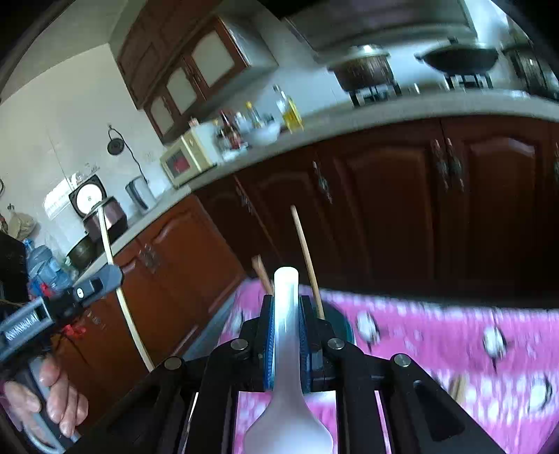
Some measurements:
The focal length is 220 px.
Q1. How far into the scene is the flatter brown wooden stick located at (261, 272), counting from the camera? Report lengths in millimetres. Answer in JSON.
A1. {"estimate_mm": 242}

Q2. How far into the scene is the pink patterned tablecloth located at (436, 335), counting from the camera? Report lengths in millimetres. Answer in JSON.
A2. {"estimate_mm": 206}

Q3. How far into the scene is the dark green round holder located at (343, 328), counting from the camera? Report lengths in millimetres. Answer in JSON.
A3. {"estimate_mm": 212}

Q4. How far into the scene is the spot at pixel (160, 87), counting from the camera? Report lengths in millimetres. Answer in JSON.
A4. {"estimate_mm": 1001}

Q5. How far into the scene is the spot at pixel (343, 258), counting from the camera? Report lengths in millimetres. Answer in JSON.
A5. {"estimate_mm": 873}

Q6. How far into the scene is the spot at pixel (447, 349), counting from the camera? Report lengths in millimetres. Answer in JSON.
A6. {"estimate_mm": 189}

